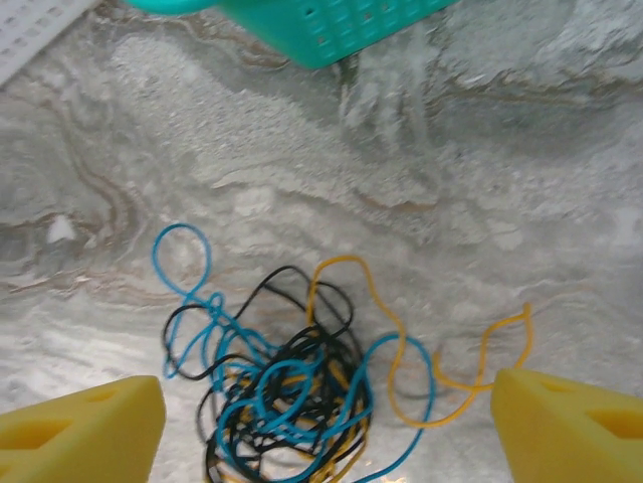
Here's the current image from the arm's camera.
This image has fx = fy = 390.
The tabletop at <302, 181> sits 20.3 cm from the camera.
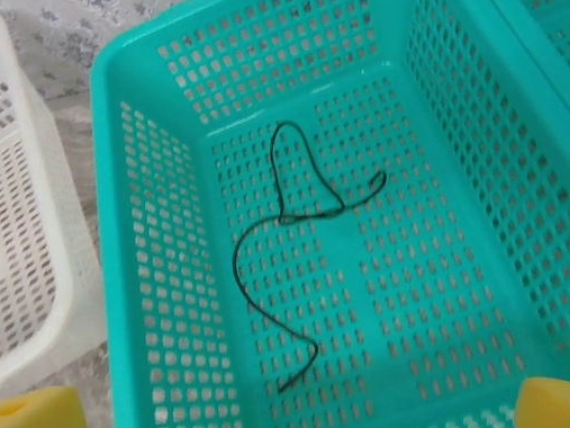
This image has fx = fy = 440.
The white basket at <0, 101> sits 46.2 cm from the camera.
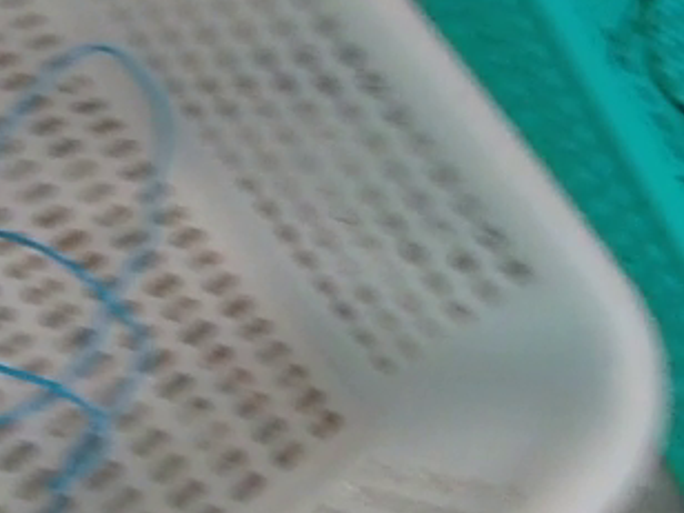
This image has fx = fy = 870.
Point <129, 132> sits 29.8 cm from the camera.
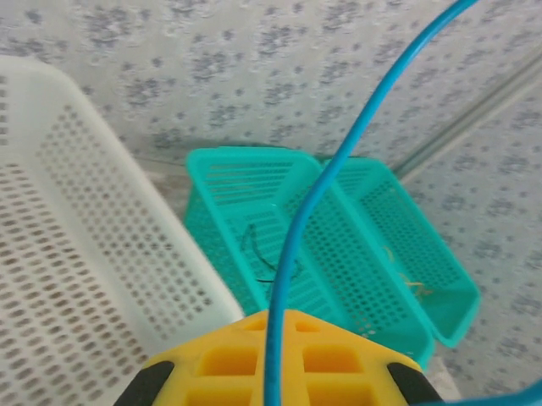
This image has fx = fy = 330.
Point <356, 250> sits 51.6 cm from the camera.
